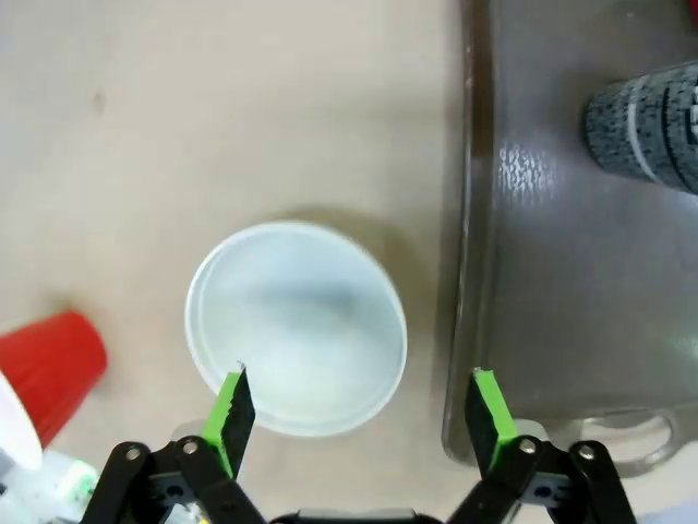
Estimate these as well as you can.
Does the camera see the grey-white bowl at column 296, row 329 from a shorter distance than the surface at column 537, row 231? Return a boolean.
False
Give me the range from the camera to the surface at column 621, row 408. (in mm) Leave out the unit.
223
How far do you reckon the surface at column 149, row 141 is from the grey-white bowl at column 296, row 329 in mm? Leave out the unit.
150
